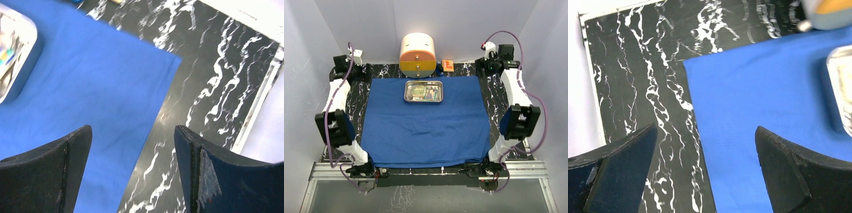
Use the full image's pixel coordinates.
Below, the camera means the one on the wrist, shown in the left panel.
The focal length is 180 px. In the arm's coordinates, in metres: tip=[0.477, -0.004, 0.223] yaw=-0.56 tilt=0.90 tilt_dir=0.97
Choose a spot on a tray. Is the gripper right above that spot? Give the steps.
Tray: pixel (14, 53)
Spot straight below the gripper: (130, 118)
Offset right in the picture ≈ -0.214 m
Offset up in the picture ≈ 0.119 m
Picture right, in the arm's axes = (cos(yaw), sin(yaw)) = (cos(-0.56), sin(-0.56)) = (0.847, -0.531)
Picture up, in the arm's axes = (-sin(yaw), cos(yaw)) = (0.531, 0.847)
Move = offset right * picture right + offset up * picture up = -0.214 * (0.847, -0.531) + 0.119 * (0.531, 0.847) = (-0.118, 0.214) m
New position = tip + move = (0.477, -0.004) + (-0.118, 0.214) = (0.359, 0.210) m
Length of the move = sqrt((-0.118)^2 + 0.214^2) = 0.244 m
Lined up (within 0.02 m)? 0.244 >= 0.02, so no
